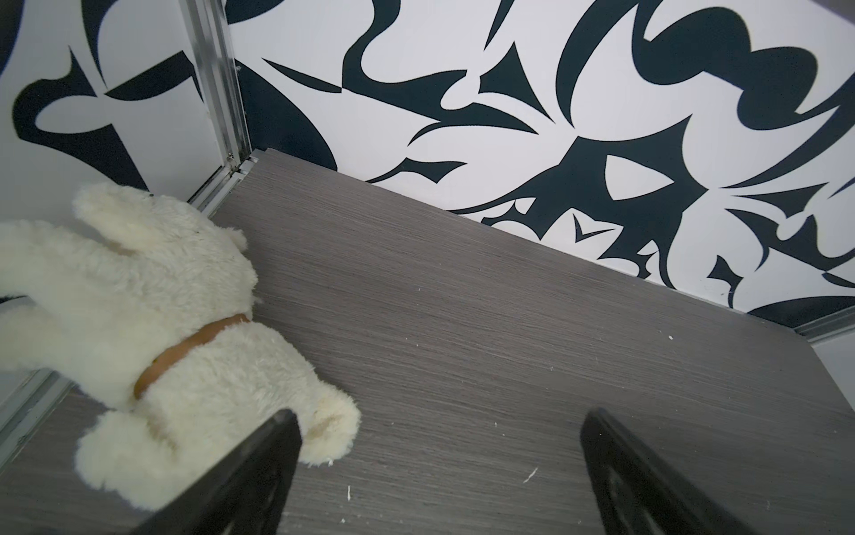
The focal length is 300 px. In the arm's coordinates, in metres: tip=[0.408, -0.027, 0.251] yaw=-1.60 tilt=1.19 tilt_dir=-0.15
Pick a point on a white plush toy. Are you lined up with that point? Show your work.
White plush toy: at (138, 299)
Spot straight below the gripper: (355, 491)
Error right in the picture ~ -0.172 m
Error up in the picture ~ 0.088 m
Picture right, in the arm's axes = (cos(yaw), sin(yaw)) = (cos(-1.60), sin(-1.60)) = (-0.029, -1.000)
Picture up, in the arm's axes = (-sin(yaw), cos(yaw)) = (1.000, -0.029)
Move = error right * picture right + error up * picture up = -0.172 * (-0.029, -1.000) + 0.088 * (1.000, -0.029) = (0.093, 0.169) m
New position = tip + move = (0.408, -0.027) + (0.093, 0.169) = (0.501, 0.142) m
Distance to move = sqrt(0.093**2 + 0.169**2) = 0.193 m
Lined up (within 0.02 m)? 0.193 >= 0.02, so no
